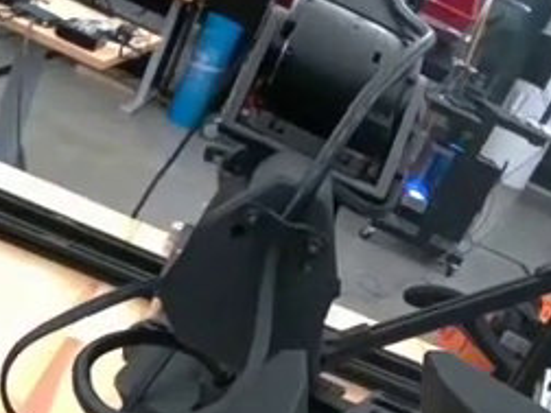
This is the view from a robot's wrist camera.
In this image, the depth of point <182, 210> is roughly 10.7 feet.
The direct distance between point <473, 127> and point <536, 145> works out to 1.3 feet.
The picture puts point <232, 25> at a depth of 13.6 feet.
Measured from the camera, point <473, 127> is 13.0 feet away.
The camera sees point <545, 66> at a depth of 13.3 feet.
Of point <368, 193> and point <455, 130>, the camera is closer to point <368, 193>.
